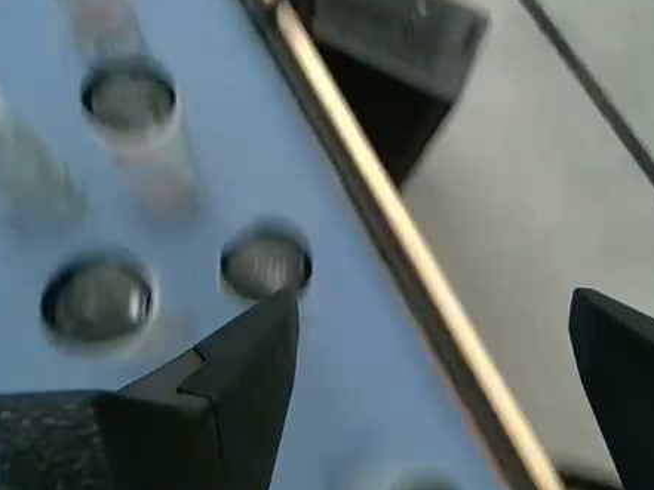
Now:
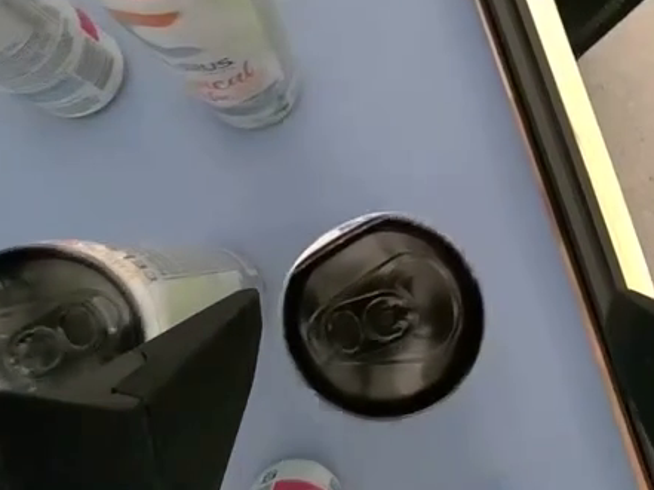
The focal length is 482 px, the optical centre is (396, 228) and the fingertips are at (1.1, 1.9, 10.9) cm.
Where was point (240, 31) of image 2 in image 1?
[177, 163]
